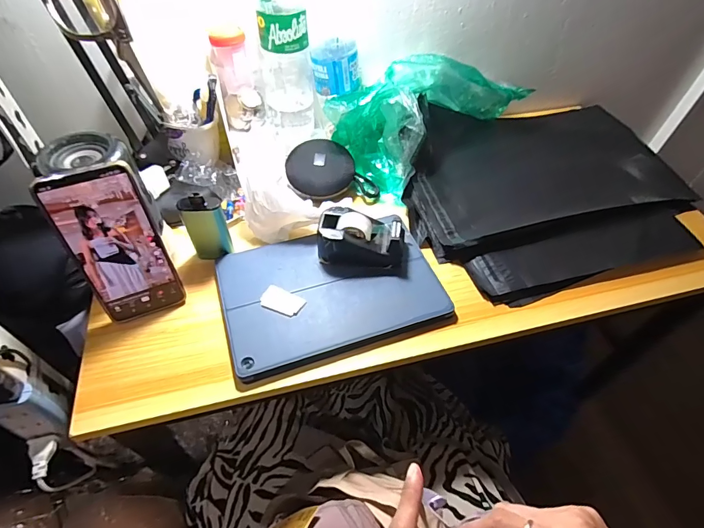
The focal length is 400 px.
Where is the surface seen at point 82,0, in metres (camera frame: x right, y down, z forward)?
(-0.241, -0.236, 0.356)

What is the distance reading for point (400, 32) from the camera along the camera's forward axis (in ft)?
1.771

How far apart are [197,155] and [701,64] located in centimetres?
85.3

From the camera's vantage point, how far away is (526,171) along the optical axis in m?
0.580

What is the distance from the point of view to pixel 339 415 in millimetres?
647

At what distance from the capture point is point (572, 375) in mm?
780

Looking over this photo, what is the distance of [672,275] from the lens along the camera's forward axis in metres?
0.479

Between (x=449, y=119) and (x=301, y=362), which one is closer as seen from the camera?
(x=301, y=362)

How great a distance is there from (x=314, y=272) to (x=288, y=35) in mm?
273

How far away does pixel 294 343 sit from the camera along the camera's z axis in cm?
41.0

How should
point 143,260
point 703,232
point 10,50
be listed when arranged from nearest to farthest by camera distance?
point 143,260 < point 10,50 < point 703,232

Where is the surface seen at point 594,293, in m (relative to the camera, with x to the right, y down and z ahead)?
(0.290, 0.035, 0.476)

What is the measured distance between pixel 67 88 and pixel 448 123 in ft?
1.666

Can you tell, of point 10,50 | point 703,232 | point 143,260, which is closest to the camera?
point 143,260

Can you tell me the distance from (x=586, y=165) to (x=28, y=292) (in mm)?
801

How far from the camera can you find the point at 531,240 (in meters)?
0.496

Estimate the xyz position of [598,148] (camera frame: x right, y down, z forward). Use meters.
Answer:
(0.383, -0.180, 0.619)

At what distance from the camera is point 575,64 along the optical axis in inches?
25.59

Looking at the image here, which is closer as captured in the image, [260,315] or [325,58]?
[260,315]

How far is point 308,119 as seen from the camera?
57.0 centimetres

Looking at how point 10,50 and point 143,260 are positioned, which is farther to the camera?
point 10,50

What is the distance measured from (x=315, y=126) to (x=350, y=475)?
17.87 inches

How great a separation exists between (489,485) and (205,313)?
388 millimetres
